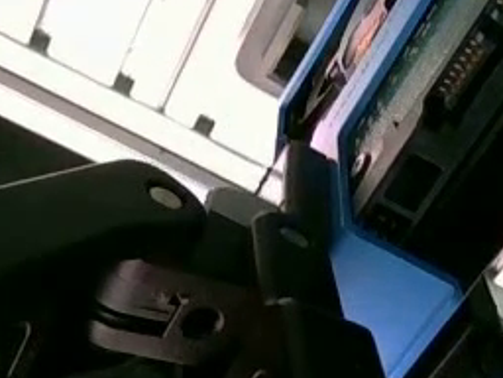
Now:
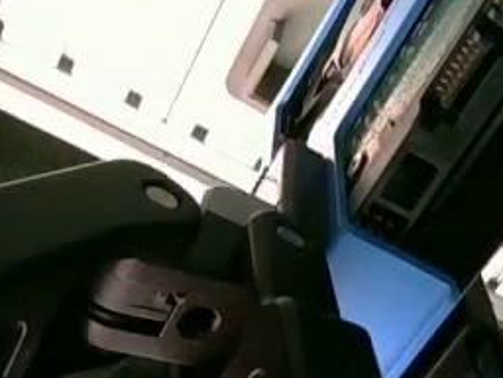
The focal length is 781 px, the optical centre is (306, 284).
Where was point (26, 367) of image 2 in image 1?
on the gripper
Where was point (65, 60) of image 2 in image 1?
[39, 35]
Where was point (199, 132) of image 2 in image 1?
[203, 124]
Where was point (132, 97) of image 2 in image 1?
[122, 81]
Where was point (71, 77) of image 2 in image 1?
[46, 59]
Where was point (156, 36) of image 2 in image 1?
[149, 7]
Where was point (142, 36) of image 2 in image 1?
[132, 7]
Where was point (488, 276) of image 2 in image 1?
out of view
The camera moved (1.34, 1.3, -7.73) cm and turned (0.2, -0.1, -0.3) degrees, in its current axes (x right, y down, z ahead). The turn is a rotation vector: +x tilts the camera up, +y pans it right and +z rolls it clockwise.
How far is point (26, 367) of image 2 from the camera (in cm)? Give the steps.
Match in image 1: it moves with the camera, so can't triangulate
Depth by eye ≈ 9.5 cm
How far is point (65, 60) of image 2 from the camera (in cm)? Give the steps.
Match in image 1: (39, 35)
Lens distortion: small
Without the rotation = (39, 35) rotated by (-0.2, 0.1, 0.3) degrees = (42, 37)
Shift in x = 42 - 65 = -23 px
Pixels from centre = 42 - 306 = -264 px
Depth = (focal length × move right - pixels from centre × move ahead) / shift = (781 × 1.34 - (-264) × (-7.73)) / (-23) = (1046.54 - 2040.72) / (-23) = -994.18 / (-23) = 43.2 cm
